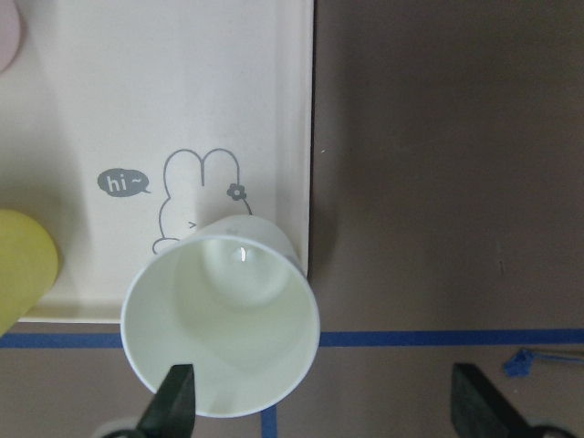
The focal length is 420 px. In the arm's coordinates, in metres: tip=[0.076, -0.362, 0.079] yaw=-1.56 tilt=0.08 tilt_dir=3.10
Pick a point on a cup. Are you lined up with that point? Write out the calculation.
Cup: pixel (224, 305)
Where the gripper would land: (316, 288)
Offset right in the picture ≈ -0.054 m
Offset up in the picture ≈ -0.007 m
Picture right, in the arm's axes = (cos(yaw), sin(yaw)) = (cos(-1.56), sin(-1.56)) = (0.011, -1.000)
Picture up, in the arm's axes = (-sin(yaw), cos(yaw)) = (1.000, 0.011)
Move = offset right × picture right + offset up × picture up = -0.054 × (0.011, -1.000) + (-0.007) × (1.000, 0.011) = (-0.008, 0.054) m
Goal = tip + move = (0.076, -0.362) + (-0.008, 0.054) = (0.068, -0.308) m
Distance to move = √((-0.008)² + 0.054²) = 0.055 m
Lined up (within 0.02 m)? 0.055 ≥ 0.02, so no
